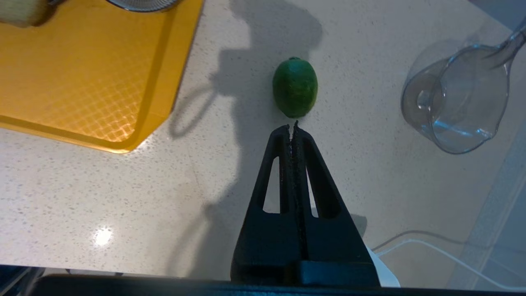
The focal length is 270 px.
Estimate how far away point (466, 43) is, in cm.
49.4
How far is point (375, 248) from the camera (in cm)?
55.7
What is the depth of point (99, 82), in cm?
33.3
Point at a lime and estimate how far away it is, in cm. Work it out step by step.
Position in the image: (295, 87)
Endpoints: (272, 87), (317, 87)
Span in the image = 317 - 272 = 45 px
Real span: about 6.2 cm
Distance = focal length * real span / span in the image = 270 * 6.2 / 45 = 37.2 cm
